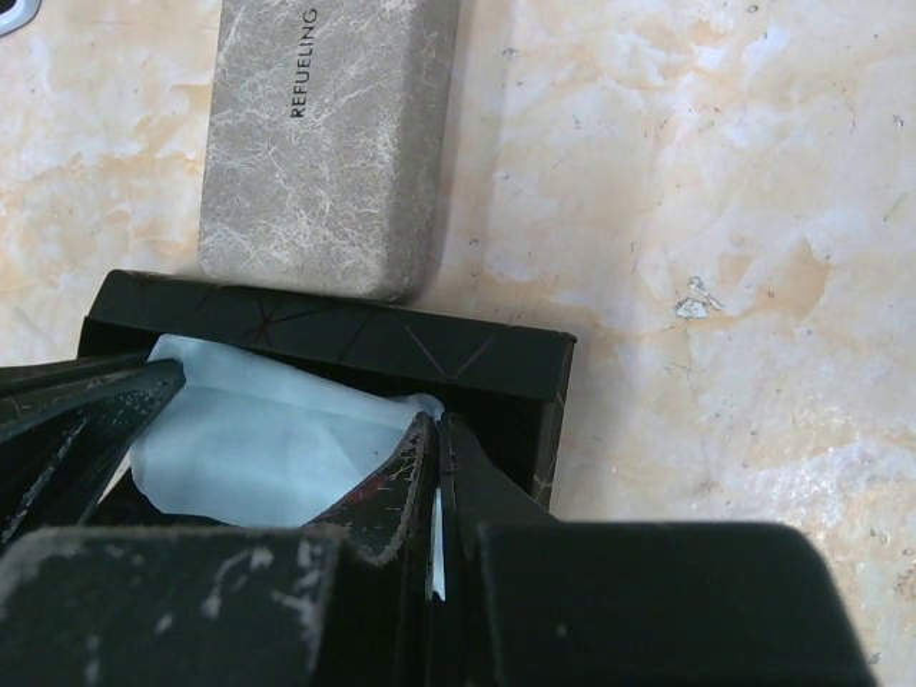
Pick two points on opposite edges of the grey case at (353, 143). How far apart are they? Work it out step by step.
Physical size ≈ 7.0 cm
Opposite edges: (209, 127), (439, 153)
Apparent size = √((439 − 209)² + (153 − 127)²) = 231 px
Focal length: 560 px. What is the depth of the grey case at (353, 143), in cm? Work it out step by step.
Depth = focal length × physical size ÷ apparent size = 560 × 7.0 ÷ 231 = 17.0 cm
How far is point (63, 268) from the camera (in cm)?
23.6
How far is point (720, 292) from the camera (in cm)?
15.5
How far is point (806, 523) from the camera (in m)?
0.15
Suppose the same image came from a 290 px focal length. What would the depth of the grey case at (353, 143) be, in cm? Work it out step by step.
Depth = focal length × physical size ÷ apparent size = 290 × 7.0 ÷ 231 = 8.8 cm
